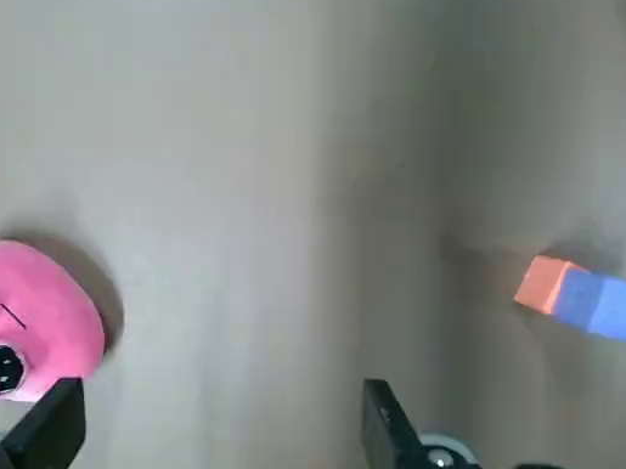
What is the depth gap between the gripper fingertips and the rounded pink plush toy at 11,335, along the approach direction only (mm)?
Close to 290 mm.

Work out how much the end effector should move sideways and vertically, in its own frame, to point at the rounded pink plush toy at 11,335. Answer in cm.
It's 23.1 cm left and 8.8 cm down.

